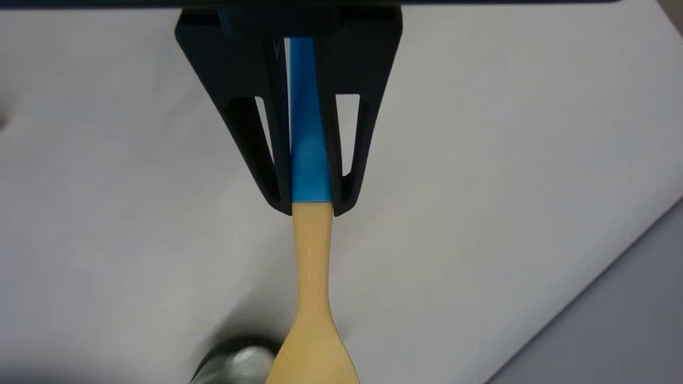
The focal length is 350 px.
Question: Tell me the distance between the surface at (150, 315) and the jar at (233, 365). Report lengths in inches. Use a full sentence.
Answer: The Euclidean distance from the surface at (150, 315) to the jar at (233, 365) measures 2.9 inches.

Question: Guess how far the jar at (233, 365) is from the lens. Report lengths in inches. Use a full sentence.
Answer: The jar at (233, 365) is at a depth of 8.2 inches.

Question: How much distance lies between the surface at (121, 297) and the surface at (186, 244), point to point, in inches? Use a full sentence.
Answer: The segment joining the surface at (121, 297) and the surface at (186, 244) has a length of 2.3 inches.

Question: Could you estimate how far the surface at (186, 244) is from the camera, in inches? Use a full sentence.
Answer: The photo places the surface at (186, 244) at a depth of 9.0 inches.

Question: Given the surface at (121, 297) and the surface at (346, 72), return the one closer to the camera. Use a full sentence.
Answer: Of the surface at (121, 297) and the surface at (346, 72), the one in front from the camera's view is the surface at (346, 72).

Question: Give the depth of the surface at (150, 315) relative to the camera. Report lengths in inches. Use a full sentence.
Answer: In camera coordinates, the surface at (150, 315) has a depth of 9.3 inches.

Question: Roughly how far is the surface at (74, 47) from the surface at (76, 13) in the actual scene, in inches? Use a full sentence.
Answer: The distance of the surface at (74, 47) from the surface at (76, 13) is about 0.7 inches.

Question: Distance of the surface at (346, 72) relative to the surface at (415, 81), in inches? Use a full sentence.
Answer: The surface at (346, 72) lies at a distance from the surface at (415, 81) of about 6.3 inches.

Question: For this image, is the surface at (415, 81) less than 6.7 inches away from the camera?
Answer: No

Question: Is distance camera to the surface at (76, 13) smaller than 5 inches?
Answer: No

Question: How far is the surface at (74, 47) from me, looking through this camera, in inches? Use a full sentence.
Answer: From the look of it, the surface at (74, 47) is 7.7 inches from the camera.

